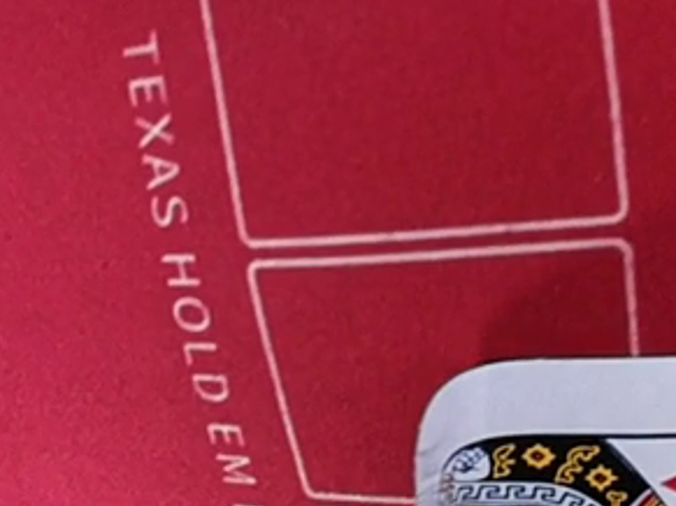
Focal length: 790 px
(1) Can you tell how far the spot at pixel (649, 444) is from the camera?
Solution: about 8.6 cm
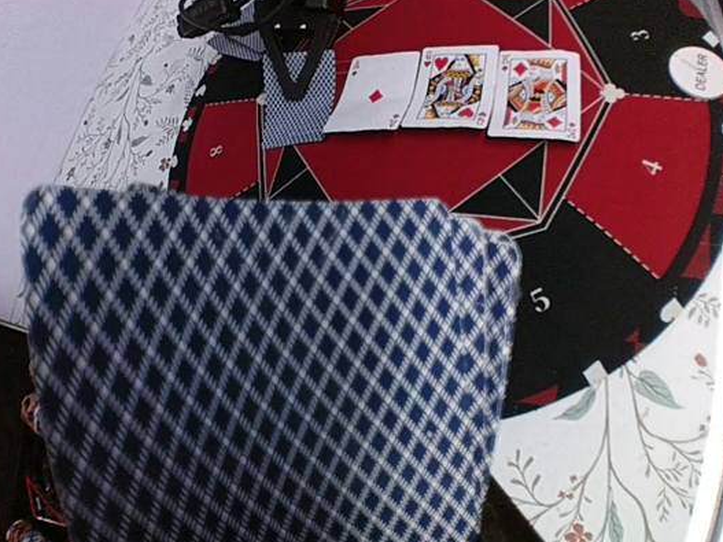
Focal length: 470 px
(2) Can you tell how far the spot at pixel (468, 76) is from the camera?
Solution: about 32.1 cm
